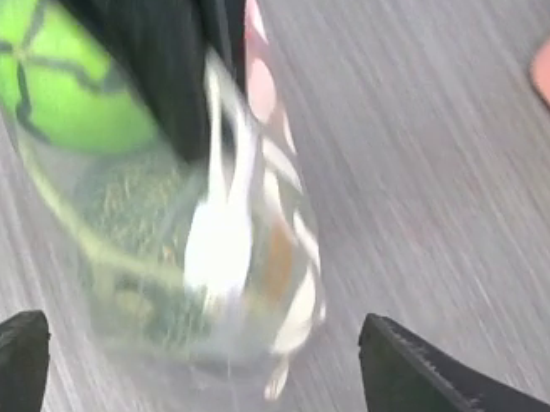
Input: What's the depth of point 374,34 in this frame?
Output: 465 mm
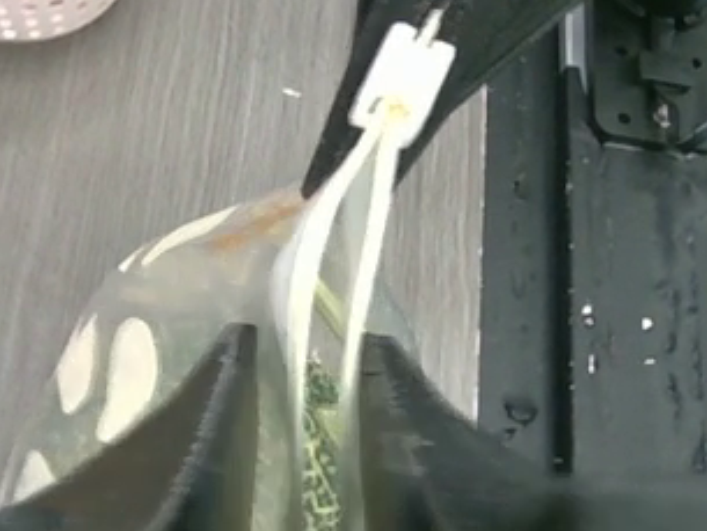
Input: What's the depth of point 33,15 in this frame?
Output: 384 mm
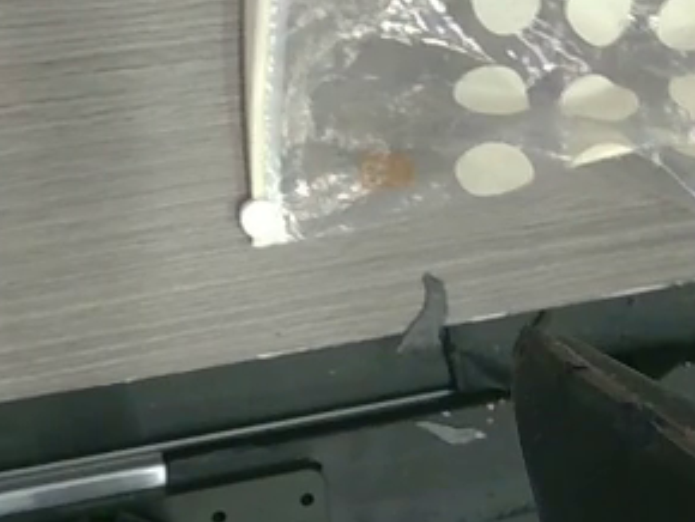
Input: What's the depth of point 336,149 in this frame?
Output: 392 mm
